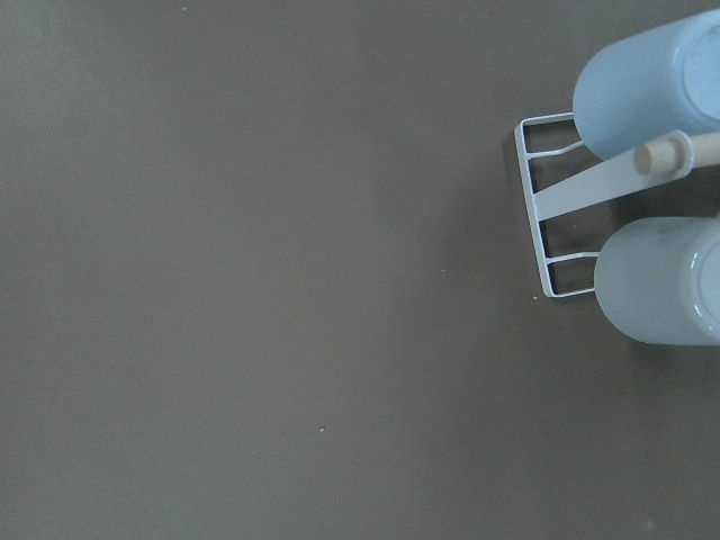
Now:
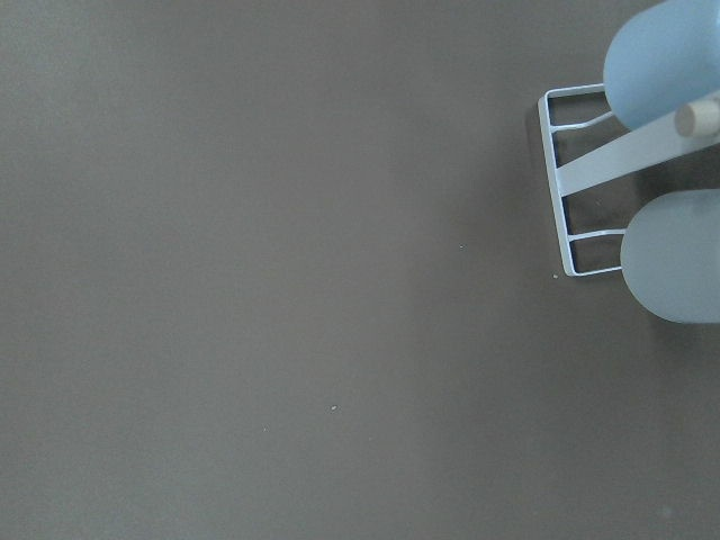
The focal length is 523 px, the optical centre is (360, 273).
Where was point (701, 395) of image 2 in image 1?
[678, 411]
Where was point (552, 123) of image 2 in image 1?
[528, 150]
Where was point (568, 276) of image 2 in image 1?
[547, 297]
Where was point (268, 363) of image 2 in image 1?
[256, 388]
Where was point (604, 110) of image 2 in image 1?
[577, 139]
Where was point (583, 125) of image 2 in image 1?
[557, 152]
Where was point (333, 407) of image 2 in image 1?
[321, 430]
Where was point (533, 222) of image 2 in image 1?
[512, 245]
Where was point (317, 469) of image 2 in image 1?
[306, 491]
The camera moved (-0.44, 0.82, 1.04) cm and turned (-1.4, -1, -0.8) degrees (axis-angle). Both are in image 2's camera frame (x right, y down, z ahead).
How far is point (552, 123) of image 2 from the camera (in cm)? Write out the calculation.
Match in image 1: (528, 150)
Lens distortion: small
With the camera's turn undone = (528, 150) rotated by (1.4, 1, 0.8) degrees = (541, 138)
Disparity in y = 138 − 123 = 15 px
Pixels from centre = 138 − 273 = -135 px
Depth = (focal length × move down − pixels from centre × move ahead) ÷ disparity = (523 × 0.82 − (-135) × 1.04) ÷ 15 = (428.86 − (-140.4)) ÷ 15 = 569.26 ÷ 15 = 38.0 cm
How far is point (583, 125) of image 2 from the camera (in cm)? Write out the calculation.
Match in image 1: (557, 152)
Lens distortion: small
With the camera's turn undone = (557, 152) rotated by (1.4, 1, 0.8) degrees = (570, 140)
Disparity in y = 140 − 125 = 15 px
Pixels from centre = 140 − 273 = -133 px
Depth = (focal length × move down − pixels from centre × move ahead) ÷ disparity = (523 × 0.82 − (-133) × 1.04) ÷ 15 = (428.86 − (-138.32)) ÷ 15 = 567.18 ÷ 15 = 37.8 cm
